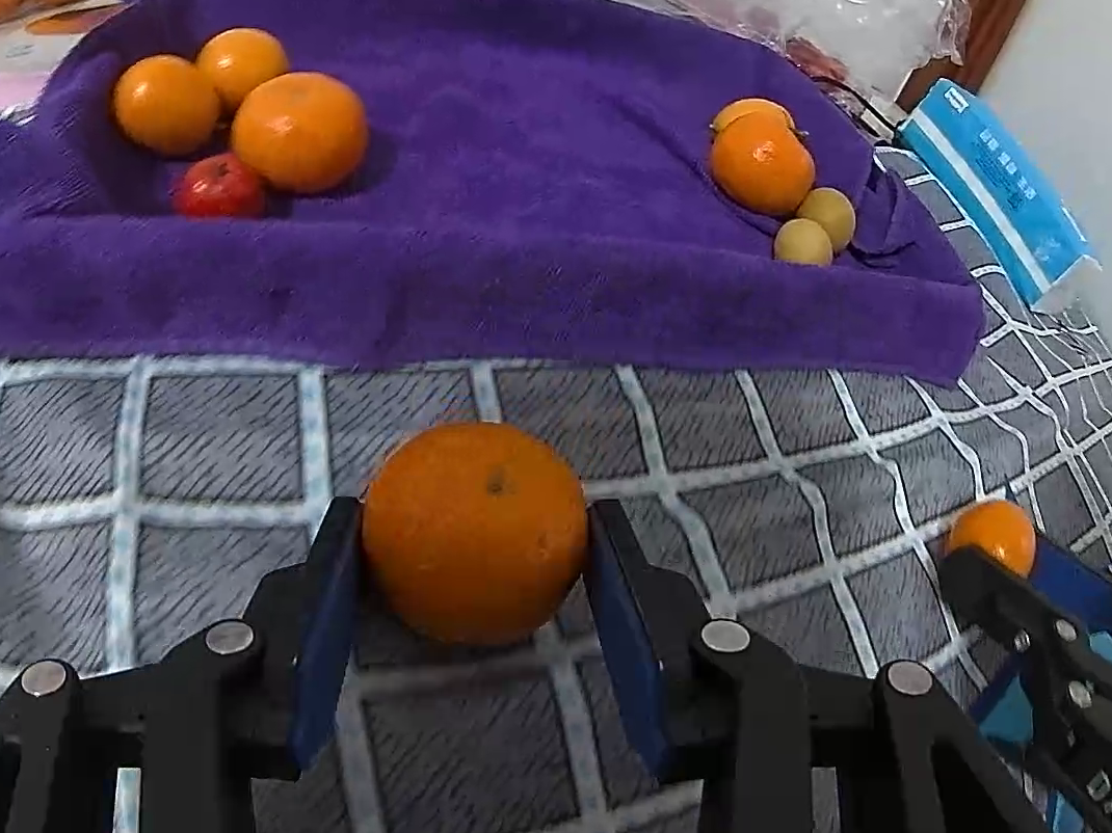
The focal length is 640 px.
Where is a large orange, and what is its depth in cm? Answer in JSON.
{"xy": [476, 534], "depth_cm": 10.1}
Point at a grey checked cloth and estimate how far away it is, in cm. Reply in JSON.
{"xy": [83, 511], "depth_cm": 11.4}
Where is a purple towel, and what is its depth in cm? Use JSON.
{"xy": [534, 206], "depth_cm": 21.1}
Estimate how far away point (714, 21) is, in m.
0.328
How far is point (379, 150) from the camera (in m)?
0.213
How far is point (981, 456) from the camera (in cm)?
18.0
